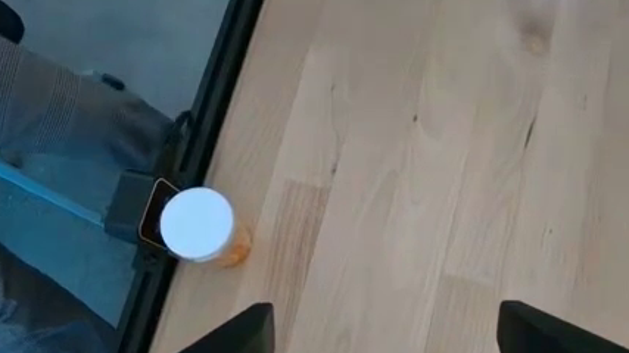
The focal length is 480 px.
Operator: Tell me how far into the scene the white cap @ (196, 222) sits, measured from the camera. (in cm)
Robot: Its depth is about 29.4 cm.
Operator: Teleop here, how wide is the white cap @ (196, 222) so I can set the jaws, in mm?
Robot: Approximately 46 mm.
